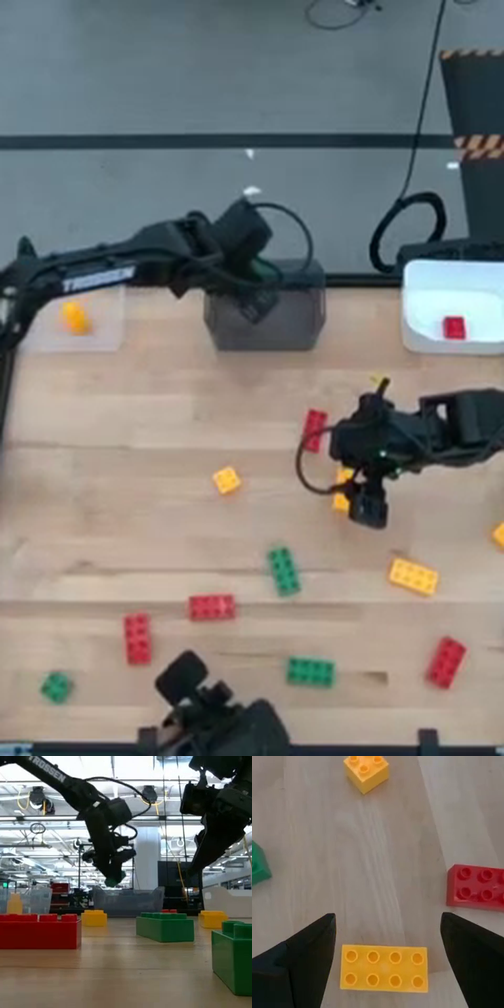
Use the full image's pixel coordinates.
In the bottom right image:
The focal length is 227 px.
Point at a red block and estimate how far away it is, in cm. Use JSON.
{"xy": [491, 888], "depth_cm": 17.5}
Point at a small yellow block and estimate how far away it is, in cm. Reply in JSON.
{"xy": [366, 771], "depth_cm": 20.5}
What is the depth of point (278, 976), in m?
0.053
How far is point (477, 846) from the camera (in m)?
0.204
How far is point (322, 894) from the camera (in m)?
0.199
